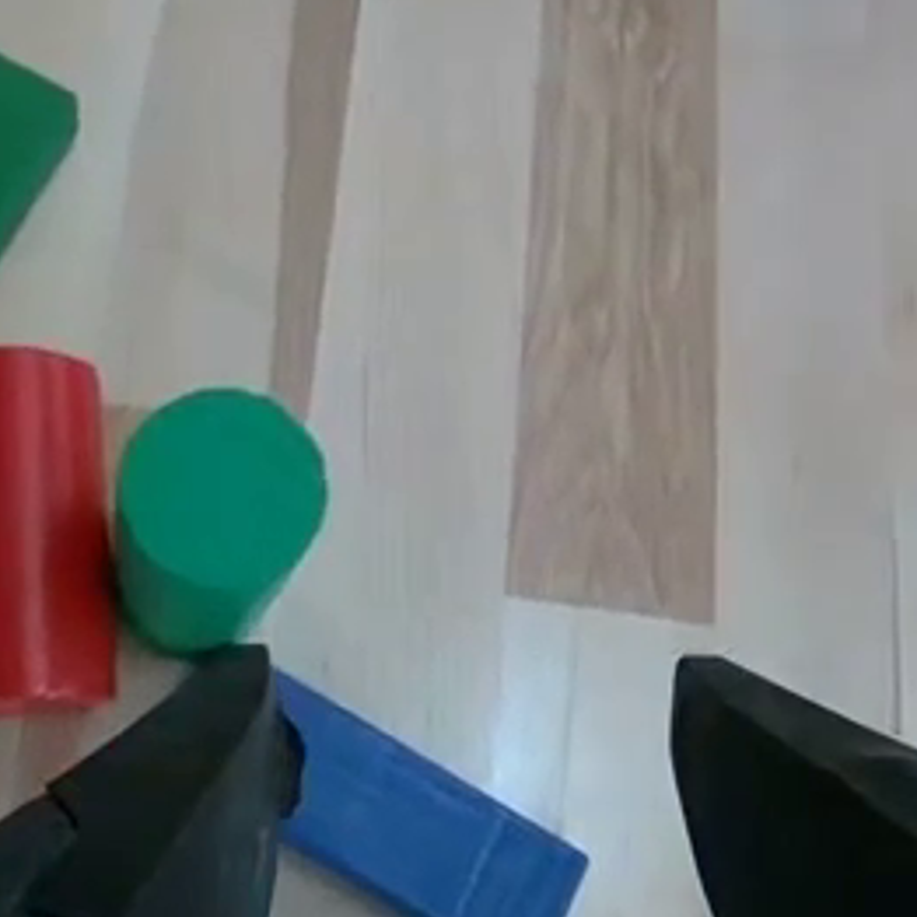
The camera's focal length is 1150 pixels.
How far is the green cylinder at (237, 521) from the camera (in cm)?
15.9
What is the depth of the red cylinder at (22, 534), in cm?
19.2
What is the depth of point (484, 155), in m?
0.26
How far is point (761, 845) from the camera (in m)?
0.09
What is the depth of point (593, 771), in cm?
22.1
